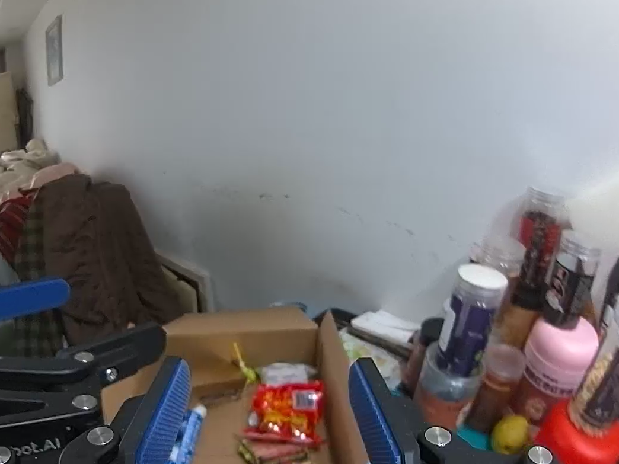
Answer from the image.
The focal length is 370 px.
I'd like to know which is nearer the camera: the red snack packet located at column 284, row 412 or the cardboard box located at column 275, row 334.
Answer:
the red snack packet
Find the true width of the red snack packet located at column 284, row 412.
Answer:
0.086 m
